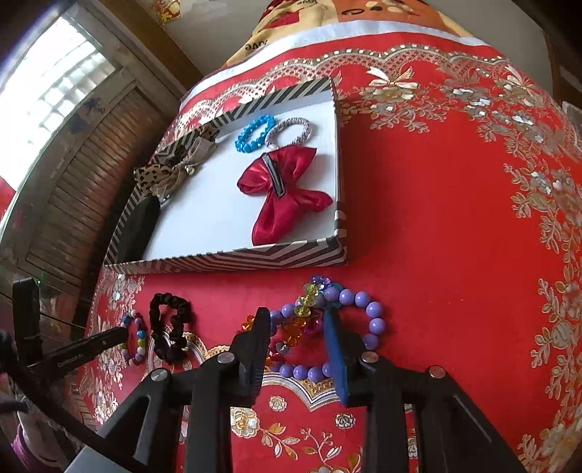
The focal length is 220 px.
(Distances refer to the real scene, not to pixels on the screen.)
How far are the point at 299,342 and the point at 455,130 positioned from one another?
233 millimetres

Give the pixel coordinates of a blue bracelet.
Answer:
(252, 132)

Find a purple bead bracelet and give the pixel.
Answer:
(358,327)

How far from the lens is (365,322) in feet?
0.403

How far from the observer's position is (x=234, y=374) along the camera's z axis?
0.073m

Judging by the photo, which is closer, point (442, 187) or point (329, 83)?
point (442, 187)

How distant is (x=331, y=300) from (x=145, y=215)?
27.3cm

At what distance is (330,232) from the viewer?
153 millimetres

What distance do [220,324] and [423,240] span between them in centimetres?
15.9

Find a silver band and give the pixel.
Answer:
[289,131]

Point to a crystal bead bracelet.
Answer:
(294, 327)

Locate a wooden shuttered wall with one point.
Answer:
[80, 174]

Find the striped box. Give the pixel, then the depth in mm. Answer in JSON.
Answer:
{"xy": [225, 260], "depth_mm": 151}

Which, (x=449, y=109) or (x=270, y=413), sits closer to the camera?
(x=270, y=413)

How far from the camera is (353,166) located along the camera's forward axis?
17.6cm

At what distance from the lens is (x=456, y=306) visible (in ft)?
0.341

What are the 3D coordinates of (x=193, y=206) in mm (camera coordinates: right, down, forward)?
(-120, -62, 247)

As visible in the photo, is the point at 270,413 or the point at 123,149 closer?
the point at 270,413

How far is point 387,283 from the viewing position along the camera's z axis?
128 mm

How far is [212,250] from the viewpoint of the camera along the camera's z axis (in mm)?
200

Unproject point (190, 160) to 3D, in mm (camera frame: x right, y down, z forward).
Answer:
(-148, -141, 277)

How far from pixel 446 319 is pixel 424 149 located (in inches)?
5.53

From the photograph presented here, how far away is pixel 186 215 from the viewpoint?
0.246 meters
